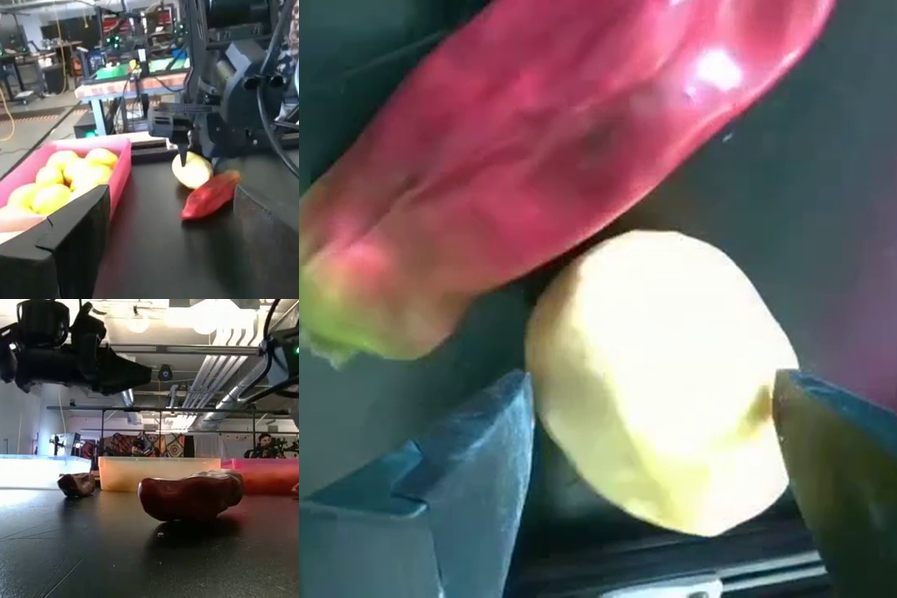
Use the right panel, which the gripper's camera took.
The distance from the camera to the loose lemon @ <657, 399> comes out to 0.106 m.
Seen from the wrist camera, the red chili @ <555, 140> is offset from the fingertips by 0.019 m left.
